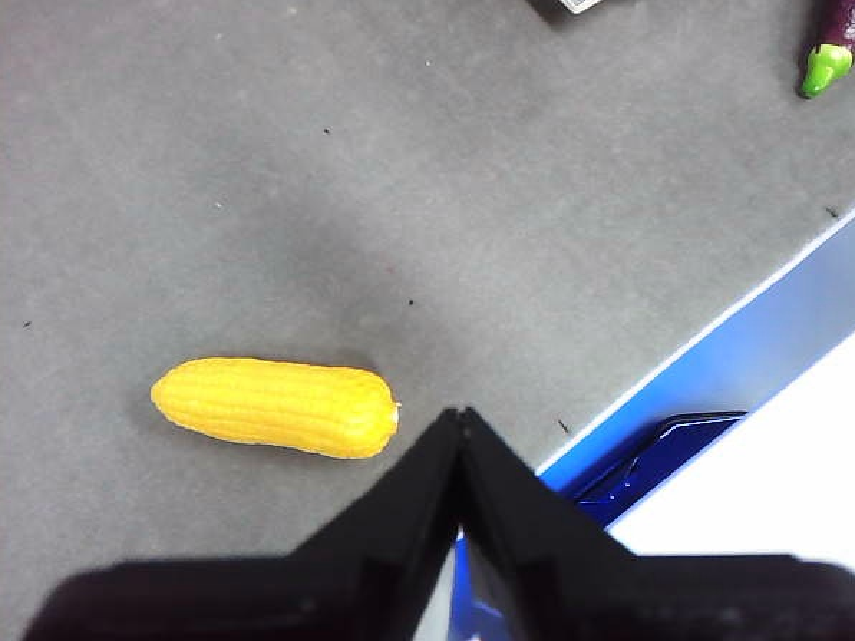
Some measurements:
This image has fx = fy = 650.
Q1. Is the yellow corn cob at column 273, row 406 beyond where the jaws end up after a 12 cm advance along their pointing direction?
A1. Yes

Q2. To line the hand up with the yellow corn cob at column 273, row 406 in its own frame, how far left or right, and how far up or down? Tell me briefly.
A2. Move the gripper 9.6 cm left and 9.8 cm down.

